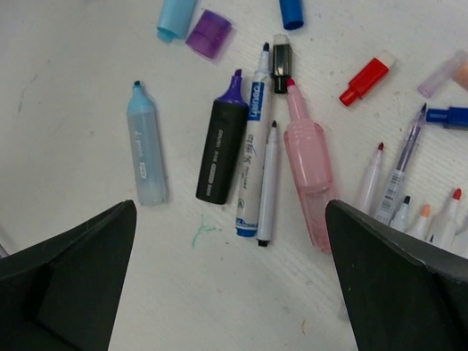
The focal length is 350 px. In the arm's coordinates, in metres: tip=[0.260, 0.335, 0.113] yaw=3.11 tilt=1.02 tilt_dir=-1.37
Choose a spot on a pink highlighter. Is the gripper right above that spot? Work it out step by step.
Pink highlighter: pixel (308, 159)
Going straight down, the gripper lands at: (283, 192)
Error right in the picture: about 0.020 m
Error up in the picture: about 0.022 m
Picture right, in the arm's axes = (cos(yaw), sin(yaw)) = (cos(3.11), sin(3.11)) = (-1.000, 0.032)
Picture up, in the arm's axes = (-sin(yaw), cos(yaw)) = (-0.032, -1.000)
Move = error right * picture right + error up * picture up = 0.020 * (-1.000, 0.032) + 0.022 * (-0.032, -1.000) = (-0.021, -0.021) m
Target = tip + move = (0.260, 0.335) + (-0.021, -0.021) = (0.239, 0.314) m
Distance to move = sqrt((-0.021)^2 + (-0.021)^2) = 0.030 m
Lined up (within 0.02 m)? 0.030 >= 0.02, so no
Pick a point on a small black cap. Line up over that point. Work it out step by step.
Small black cap: pixel (281, 58)
Going straight down, the gripper lands at: (283, 192)
Error right in the picture: about 0.003 m
Error up in the picture: about 0.093 m
Picture right, in the arm's axes = (cos(yaw), sin(yaw)) = (cos(3.11), sin(3.11)) = (-1.000, 0.032)
Picture up, in the arm's axes = (-sin(yaw), cos(yaw)) = (-0.032, -1.000)
Move = error right * picture right + error up * picture up = 0.003 * (-1.000, 0.032) + 0.093 * (-0.032, -1.000) = (-0.006, -0.093) m
Target = tip + move = (0.260, 0.335) + (-0.006, -0.093) = (0.254, 0.242) m
Distance to move = sqrt((-0.006)^2 + (-0.093)^2) = 0.093 m
Lined up before the move (within 0.02 m)? 0.093 >= 0.02, so no
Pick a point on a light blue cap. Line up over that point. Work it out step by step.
Light blue cap: pixel (176, 11)
Going straight down, the gripper lands at: (283, 192)
Error right in the picture: about -0.077 m
Error up in the picture: about 0.140 m
Picture right, in the arm's axes = (cos(yaw), sin(yaw)) = (cos(3.11), sin(3.11)) = (-1.000, 0.032)
Picture up, in the arm's axes = (-sin(yaw), cos(yaw)) = (-0.032, -1.000)
Move = error right * picture right + error up * picture up = -0.077 * (-1.000, 0.032) + 0.140 * (-0.032, -1.000) = (0.073, -0.142) m
Target = tip + move = (0.260, 0.335) + (0.073, -0.142) = (0.333, 0.193) m
Distance to move = sqrt(0.073^2 + (-0.142)^2) = 0.160 m
Lined up before the move (within 0.02 m)? 0.160 >= 0.02, so no
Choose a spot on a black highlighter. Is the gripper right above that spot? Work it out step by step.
Black highlighter: pixel (222, 147)
Going straight down, the gripper lands at: (283, 192)
Error right in the picture: about -0.040 m
Error up in the picture: about 0.032 m
Picture right, in the arm's axes = (cos(yaw), sin(yaw)) = (cos(3.11), sin(3.11)) = (-1.000, 0.032)
Picture up, in the arm's axes = (-sin(yaw), cos(yaw)) = (-0.032, -1.000)
Move = error right * picture right + error up * picture up = -0.040 * (-1.000, 0.032) + 0.032 * (-0.032, -1.000) = (0.039, -0.033) m
Target = tip + move = (0.260, 0.335) + (0.039, -0.033) = (0.299, 0.302) m
Distance to move = sqrt(0.039^2 + (-0.033)^2) = 0.051 m
Lined up (within 0.02 m)? 0.051 >= 0.02, so no
